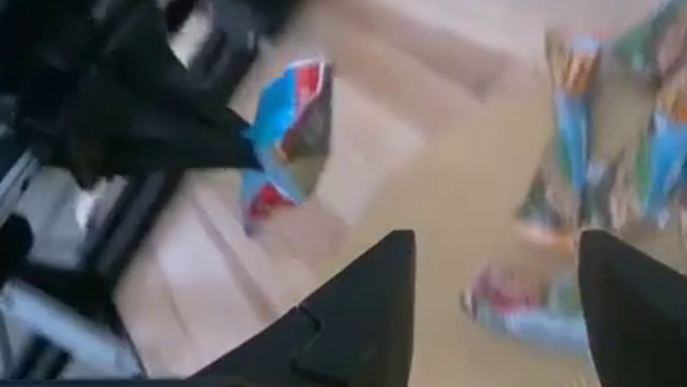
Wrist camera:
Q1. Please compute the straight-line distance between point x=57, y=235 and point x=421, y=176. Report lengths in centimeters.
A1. 46.0 centimeters

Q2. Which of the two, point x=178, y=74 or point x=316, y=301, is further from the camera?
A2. Point x=178, y=74

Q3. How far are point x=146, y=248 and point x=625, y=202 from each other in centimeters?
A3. 51.4 centimeters

